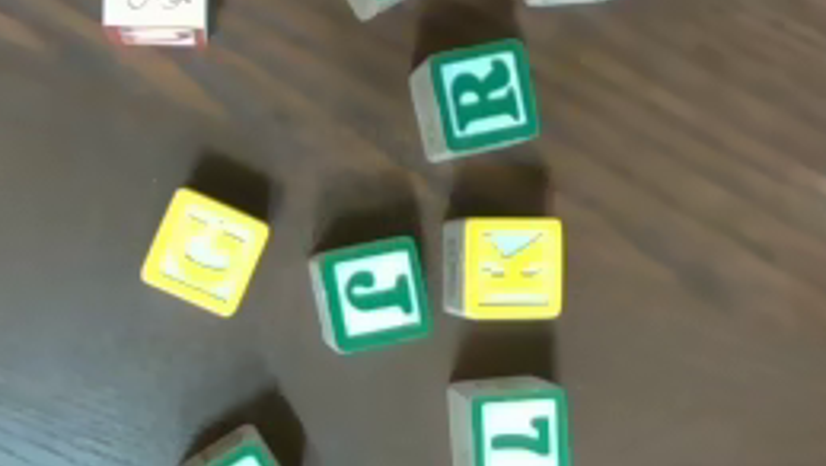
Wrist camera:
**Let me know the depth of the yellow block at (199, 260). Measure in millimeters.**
Approximately 307 mm

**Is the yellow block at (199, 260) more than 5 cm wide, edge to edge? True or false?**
False

